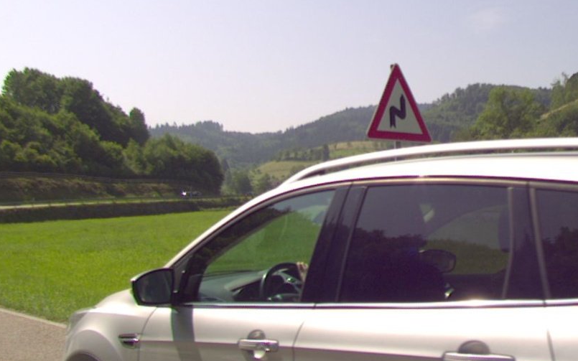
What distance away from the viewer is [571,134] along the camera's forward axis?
6.55 feet

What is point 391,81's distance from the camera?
6.75 metres

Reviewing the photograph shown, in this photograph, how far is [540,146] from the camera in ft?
6.71

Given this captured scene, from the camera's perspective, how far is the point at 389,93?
6.70 m

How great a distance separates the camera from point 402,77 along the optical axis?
685 cm

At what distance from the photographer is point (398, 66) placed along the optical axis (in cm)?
682

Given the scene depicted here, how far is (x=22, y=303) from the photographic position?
495 inches

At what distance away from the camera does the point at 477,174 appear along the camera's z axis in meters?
2.19
